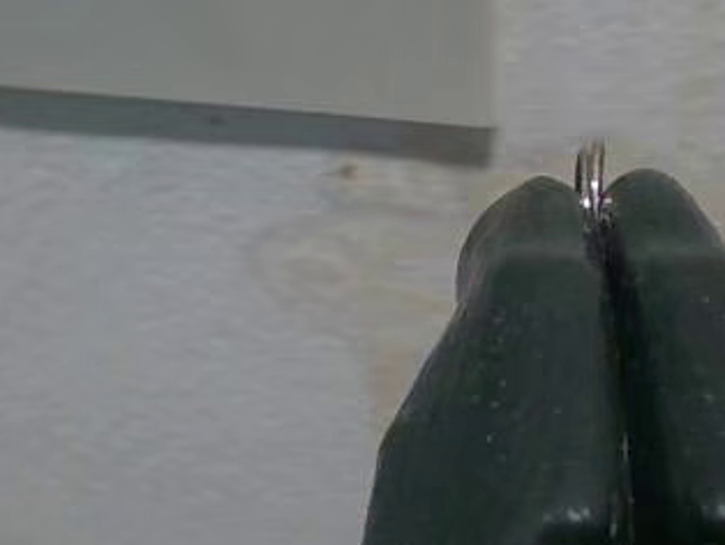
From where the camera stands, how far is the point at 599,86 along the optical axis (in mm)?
188

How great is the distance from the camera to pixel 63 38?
0.233 meters

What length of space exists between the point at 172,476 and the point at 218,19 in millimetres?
148

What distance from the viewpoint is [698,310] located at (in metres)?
0.069

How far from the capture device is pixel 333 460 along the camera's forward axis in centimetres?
27.2

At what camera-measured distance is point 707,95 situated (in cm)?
18.0

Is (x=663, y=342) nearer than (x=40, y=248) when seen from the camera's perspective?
Yes

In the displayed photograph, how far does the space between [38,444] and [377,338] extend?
131 mm

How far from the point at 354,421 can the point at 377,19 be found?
0.113 meters

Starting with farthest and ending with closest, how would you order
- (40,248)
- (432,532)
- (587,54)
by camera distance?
1. (40,248)
2. (587,54)
3. (432,532)

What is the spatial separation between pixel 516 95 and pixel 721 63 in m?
0.043

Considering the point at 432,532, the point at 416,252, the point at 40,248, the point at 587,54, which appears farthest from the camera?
the point at 40,248

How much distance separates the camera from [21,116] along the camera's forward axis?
0.829 ft

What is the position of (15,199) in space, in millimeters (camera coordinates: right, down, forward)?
(-92, -21, 269)

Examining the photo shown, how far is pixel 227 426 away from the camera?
0.922 feet

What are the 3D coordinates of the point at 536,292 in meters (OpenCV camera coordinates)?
(0.013, 0.001, 0.071)

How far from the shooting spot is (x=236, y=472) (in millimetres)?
289

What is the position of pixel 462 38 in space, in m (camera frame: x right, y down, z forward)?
(0.021, -0.049, 0.193)

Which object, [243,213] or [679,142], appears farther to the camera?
[243,213]

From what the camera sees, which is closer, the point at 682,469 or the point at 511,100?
the point at 682,469

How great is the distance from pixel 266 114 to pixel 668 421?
0.172 m

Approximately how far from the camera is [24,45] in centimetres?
23.9
